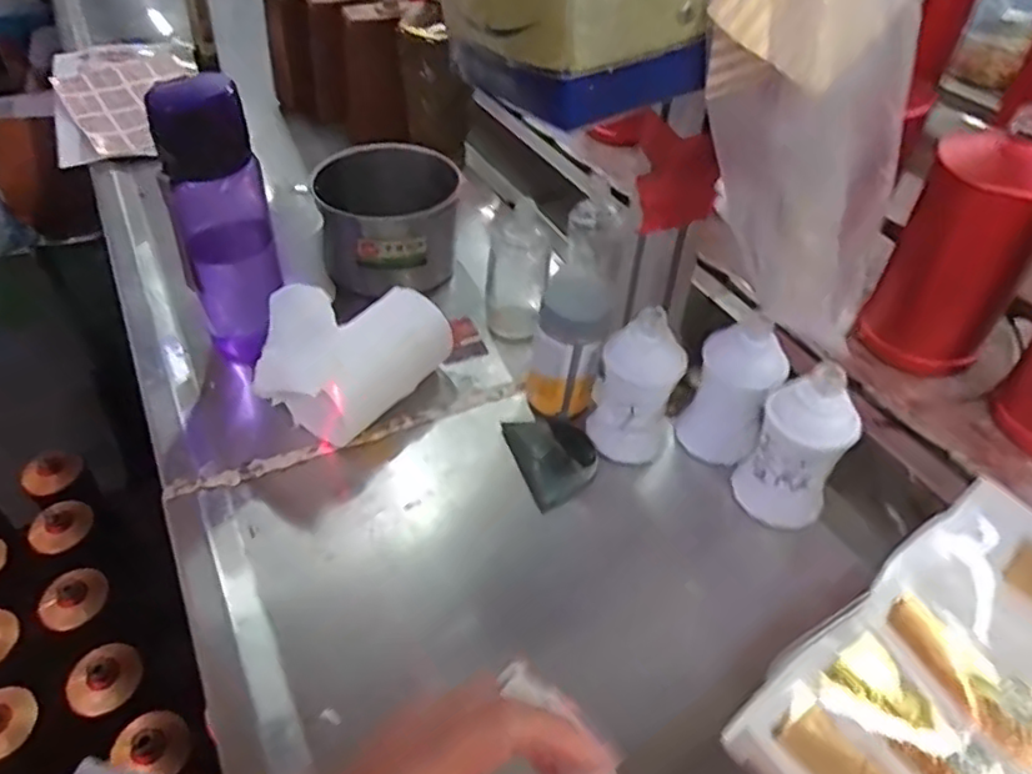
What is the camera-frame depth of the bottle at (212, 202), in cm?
57.5
